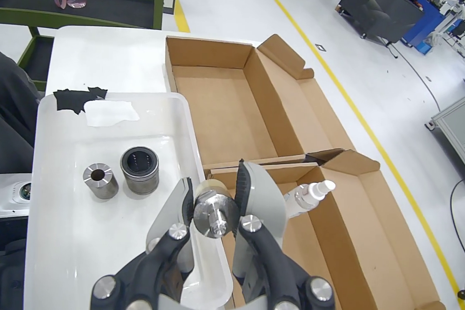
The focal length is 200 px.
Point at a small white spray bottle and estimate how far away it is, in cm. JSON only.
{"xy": [305, 196], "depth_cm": 28.4}
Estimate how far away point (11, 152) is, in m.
0.535
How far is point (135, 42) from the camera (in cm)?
48.3
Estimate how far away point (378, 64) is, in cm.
257.4
